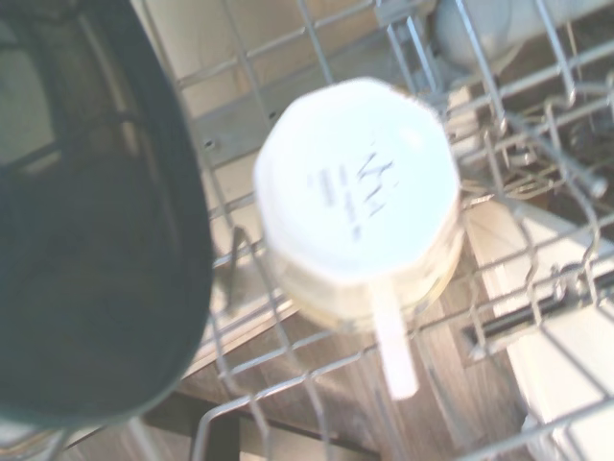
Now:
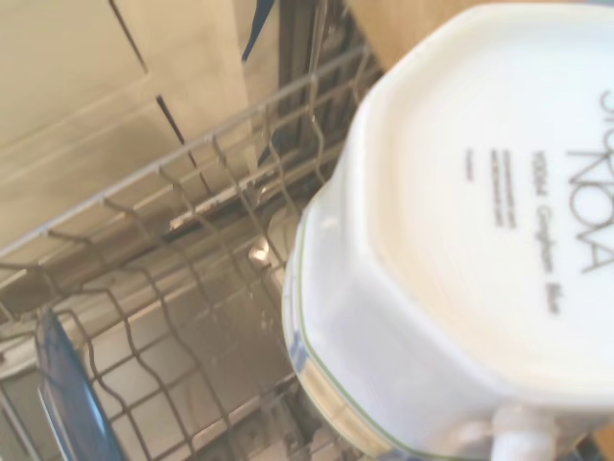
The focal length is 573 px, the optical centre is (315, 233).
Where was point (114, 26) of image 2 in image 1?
out of view
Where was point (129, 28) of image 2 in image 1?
out of view
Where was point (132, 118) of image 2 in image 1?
out of view
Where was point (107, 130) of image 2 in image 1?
out of view
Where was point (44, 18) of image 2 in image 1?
out of view
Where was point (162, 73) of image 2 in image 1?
out of view
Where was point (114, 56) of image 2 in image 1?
out of view
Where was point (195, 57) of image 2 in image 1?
out of view
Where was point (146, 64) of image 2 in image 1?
out of view
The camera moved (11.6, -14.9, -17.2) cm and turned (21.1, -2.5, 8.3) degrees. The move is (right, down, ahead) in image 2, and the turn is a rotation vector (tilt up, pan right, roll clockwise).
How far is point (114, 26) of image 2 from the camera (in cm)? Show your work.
Same point in image 1: out of view, so can't triangulate
Depth: about 31.2 cm
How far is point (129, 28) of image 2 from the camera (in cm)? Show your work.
Same point in image 1: out of view, so can't triangulate
Depth: about 32.0 cm
